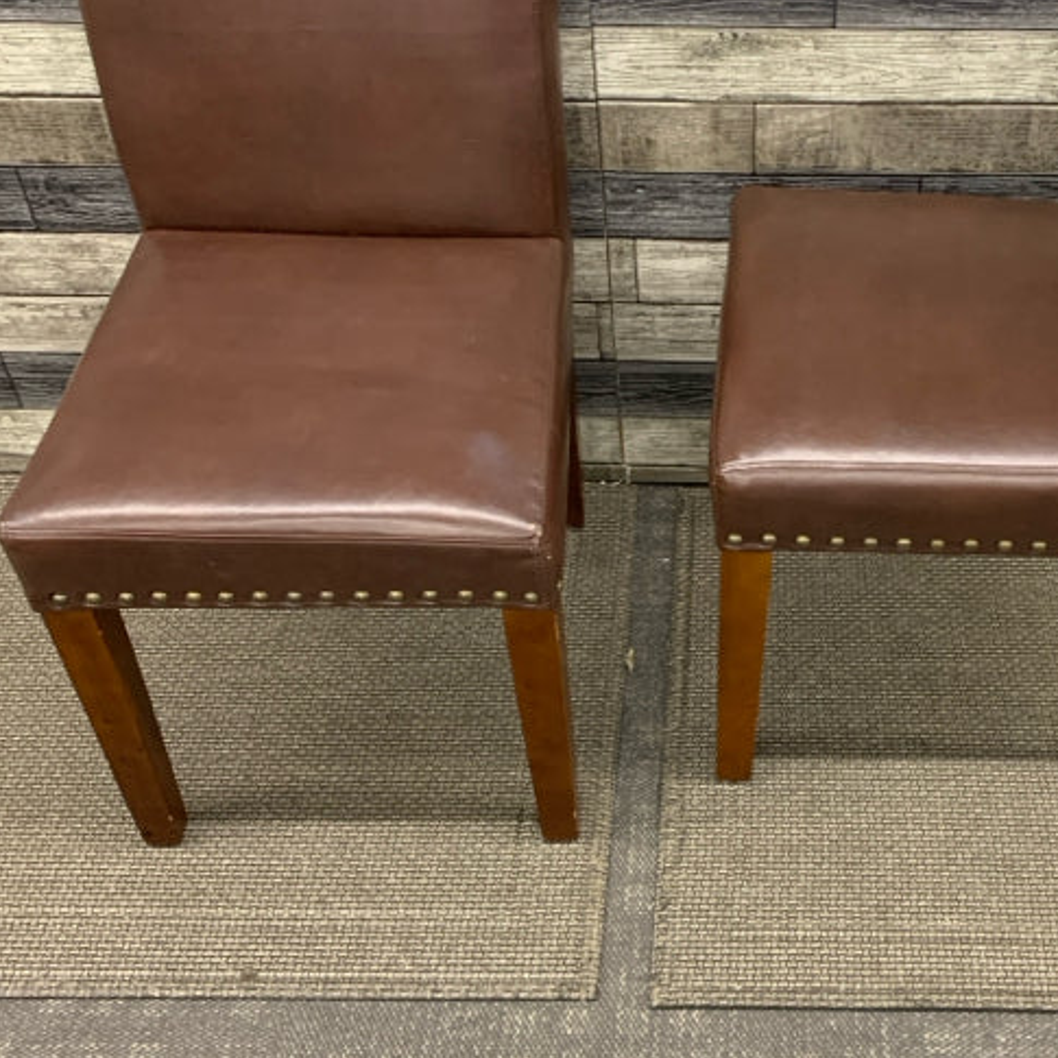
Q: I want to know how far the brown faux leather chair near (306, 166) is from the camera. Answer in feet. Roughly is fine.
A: Around 7 feet.
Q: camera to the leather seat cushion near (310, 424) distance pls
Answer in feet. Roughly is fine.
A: 6 feet, roughly.
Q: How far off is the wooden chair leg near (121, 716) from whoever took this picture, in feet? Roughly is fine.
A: Maybe 7 feet.
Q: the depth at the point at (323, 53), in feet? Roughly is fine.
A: Roughly 7 feet from the viewpoint.
